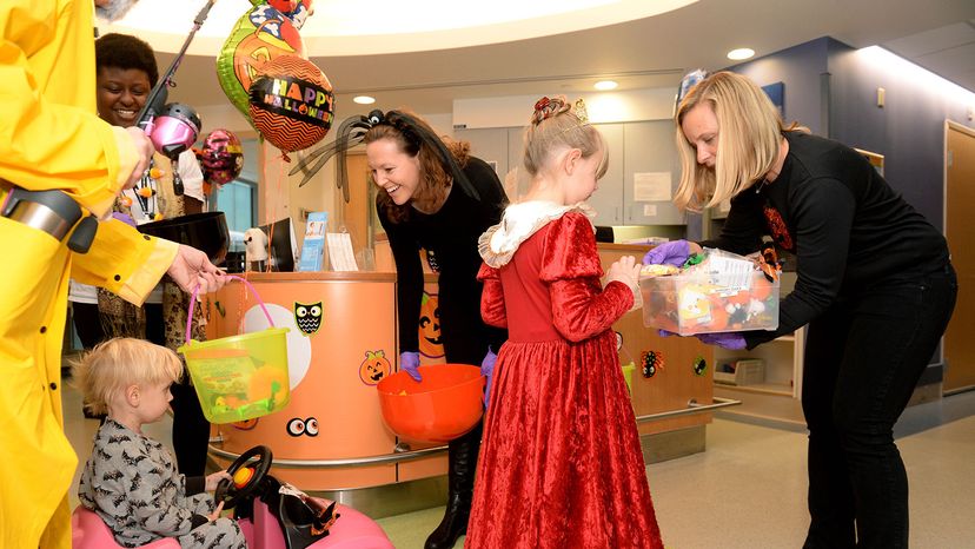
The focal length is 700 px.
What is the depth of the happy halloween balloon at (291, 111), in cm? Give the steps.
Edge pixels: (287, 55), (287, 156)
True span ≈ 33.2 cm
Span in pixels = 156 − 55 = 101 px
Distance = focal length × true span / span in pixels = 700 × 33.2 / 101 = 230.1 cm
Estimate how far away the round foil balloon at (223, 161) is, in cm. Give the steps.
Edge pixels: (219, 129), (219, 187)
True span ≈ 23.6 cm
Span in pixels = 187 − 129 = 58 px
Distance = focal length × true span / span in pixels = 700 × 23.6 / 58 = 284.8 cm
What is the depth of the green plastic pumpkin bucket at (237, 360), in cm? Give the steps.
Edge pixels: (234, 275), (234, 423)
True span ≈ 37.1 cm
Span in pixels = 423 − 275 = 148 px
Distance = focal length × true span / span in pixels = 700 × 37.1 / 148 = 175.5 cm
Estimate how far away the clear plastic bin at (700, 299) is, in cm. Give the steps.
Edge pixels: (641, 307), (779, 298)
True span ≈ 30.7 cm
Span in pixels = √((779 − 641)² + (307 − 298)²) = 138 px
Distance = focal length × true span / span in pixels = 700 × 30.7 / 138 = 155.7 cm
